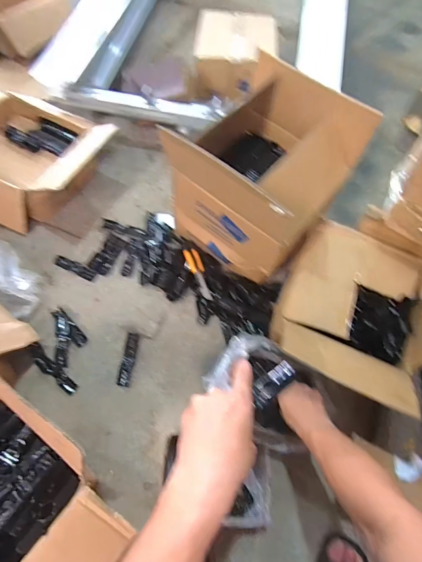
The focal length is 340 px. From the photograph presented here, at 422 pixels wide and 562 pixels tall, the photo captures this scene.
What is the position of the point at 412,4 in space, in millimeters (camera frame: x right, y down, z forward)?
(903, -1242, 1730)

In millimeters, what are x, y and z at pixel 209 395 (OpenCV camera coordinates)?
(-2, 121, 354)

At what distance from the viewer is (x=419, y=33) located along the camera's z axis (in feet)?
4.884

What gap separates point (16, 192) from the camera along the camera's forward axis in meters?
0.912

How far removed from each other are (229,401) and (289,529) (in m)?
0.525

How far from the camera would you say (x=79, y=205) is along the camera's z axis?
3.413 feet

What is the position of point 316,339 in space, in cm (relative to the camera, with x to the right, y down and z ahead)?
(21.0, 11.9, 70.0)

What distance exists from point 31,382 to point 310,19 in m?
1.491

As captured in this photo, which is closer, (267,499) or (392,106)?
(267,499)

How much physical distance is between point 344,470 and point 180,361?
1.516 feet

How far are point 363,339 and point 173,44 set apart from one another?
1.427 meters

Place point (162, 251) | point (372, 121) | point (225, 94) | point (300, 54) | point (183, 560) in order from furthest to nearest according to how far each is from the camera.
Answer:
point (225, 94), point (300, 54), point (162, 251), point (372, 121), point (183, 560)

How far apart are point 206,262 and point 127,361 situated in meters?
0.340

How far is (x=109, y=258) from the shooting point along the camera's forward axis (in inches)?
37.87

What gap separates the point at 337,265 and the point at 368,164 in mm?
552

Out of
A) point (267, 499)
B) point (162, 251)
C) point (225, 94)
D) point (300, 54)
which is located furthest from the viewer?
point (225, 94)

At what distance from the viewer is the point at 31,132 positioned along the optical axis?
1.052m

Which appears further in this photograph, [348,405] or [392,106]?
[392,106]

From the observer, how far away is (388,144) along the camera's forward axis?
131.4 cm

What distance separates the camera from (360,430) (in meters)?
0.739

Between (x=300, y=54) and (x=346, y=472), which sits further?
(x=300, y=54)

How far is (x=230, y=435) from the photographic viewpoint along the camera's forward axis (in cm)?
31.3

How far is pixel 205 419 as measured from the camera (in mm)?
330
